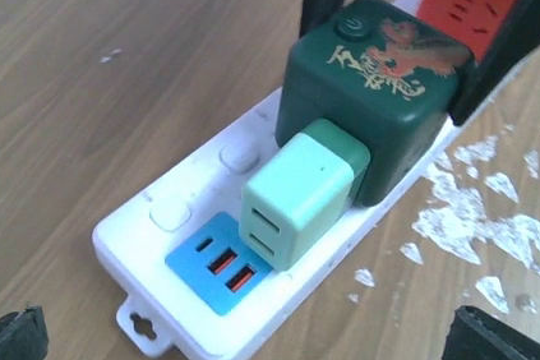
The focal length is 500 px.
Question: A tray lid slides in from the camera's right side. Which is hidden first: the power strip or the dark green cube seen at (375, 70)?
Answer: The dark green cube.

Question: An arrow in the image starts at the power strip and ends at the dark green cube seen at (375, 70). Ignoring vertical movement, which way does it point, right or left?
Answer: Right.

